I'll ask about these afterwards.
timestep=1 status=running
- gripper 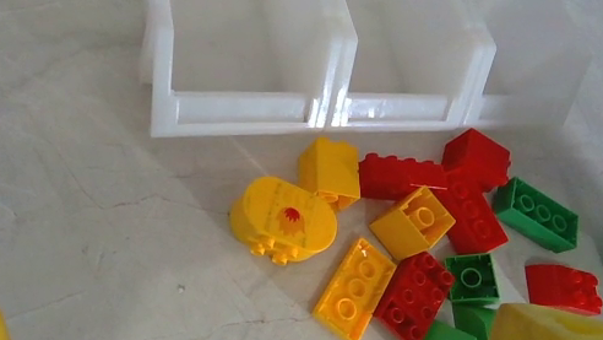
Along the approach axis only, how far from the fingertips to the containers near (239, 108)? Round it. Approximately 22 centimeters.
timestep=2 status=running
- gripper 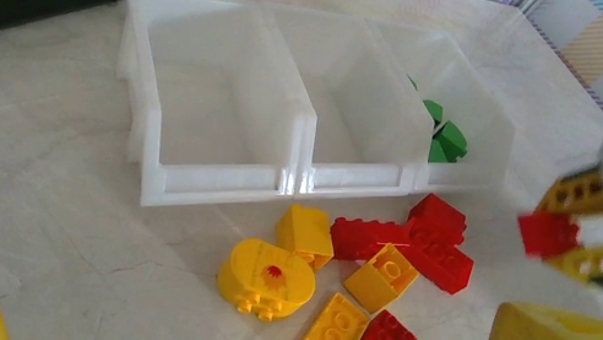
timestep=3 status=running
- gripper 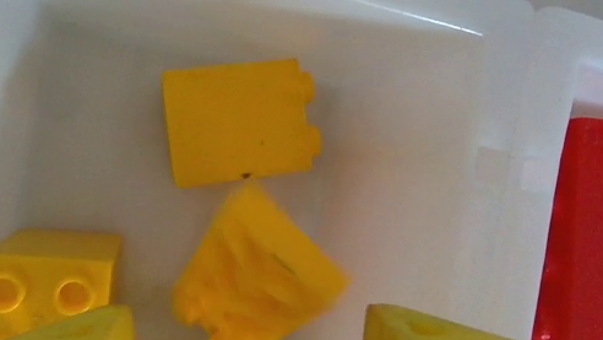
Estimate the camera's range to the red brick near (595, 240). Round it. Approximately 12 centimeters.
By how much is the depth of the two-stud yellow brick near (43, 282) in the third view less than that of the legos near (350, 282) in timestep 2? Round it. 25 centimeters.
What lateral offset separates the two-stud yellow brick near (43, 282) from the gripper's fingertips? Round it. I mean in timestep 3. 5 centimeters left.
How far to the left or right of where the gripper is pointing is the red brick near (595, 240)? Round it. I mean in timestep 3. 9 centimeters right.
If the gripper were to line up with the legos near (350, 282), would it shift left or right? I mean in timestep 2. Right.
